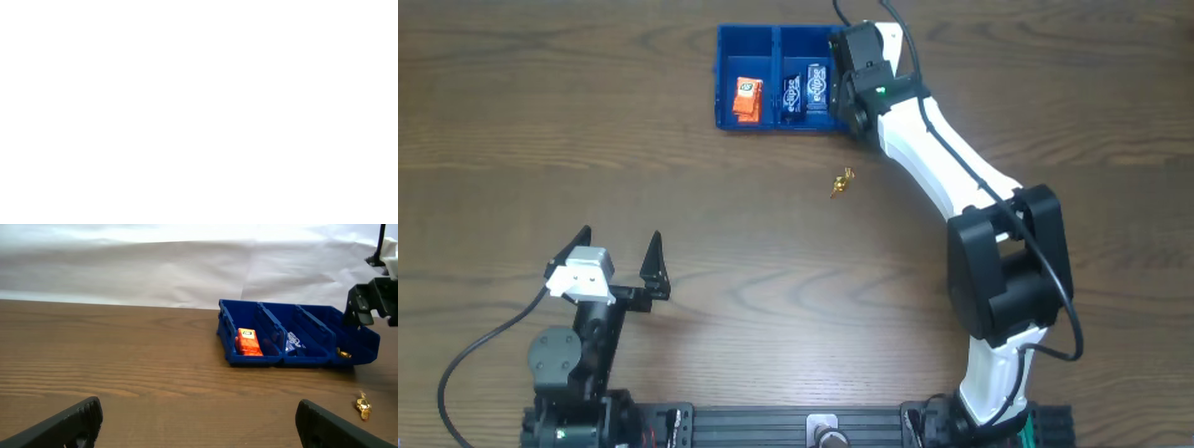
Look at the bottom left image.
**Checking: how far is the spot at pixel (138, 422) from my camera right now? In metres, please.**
Approximately 0.276 m.

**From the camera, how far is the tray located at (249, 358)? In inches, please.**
About 14.8 in from the camera.

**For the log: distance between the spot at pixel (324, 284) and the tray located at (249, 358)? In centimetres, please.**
Somewhere around 43.6 cm.

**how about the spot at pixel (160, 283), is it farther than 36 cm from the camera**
Yep

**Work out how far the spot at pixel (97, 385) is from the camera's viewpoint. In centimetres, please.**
32.6 cm from the camera.

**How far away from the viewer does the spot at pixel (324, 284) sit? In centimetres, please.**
Approximately 61.8 cm.

